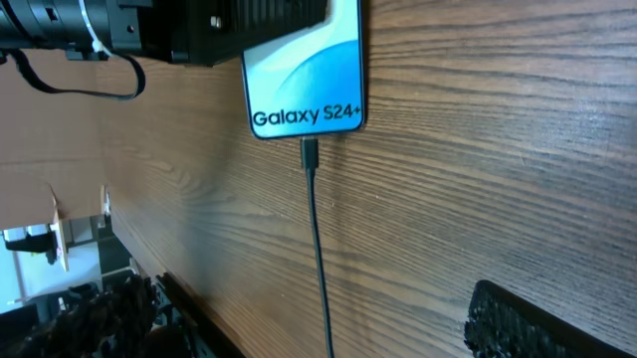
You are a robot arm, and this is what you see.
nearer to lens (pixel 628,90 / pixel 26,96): pixel 628,90
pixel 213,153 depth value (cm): 39
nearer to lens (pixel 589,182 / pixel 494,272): pixel 589,182
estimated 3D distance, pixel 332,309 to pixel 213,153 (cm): 23
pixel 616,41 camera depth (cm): 13
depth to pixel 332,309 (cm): 27
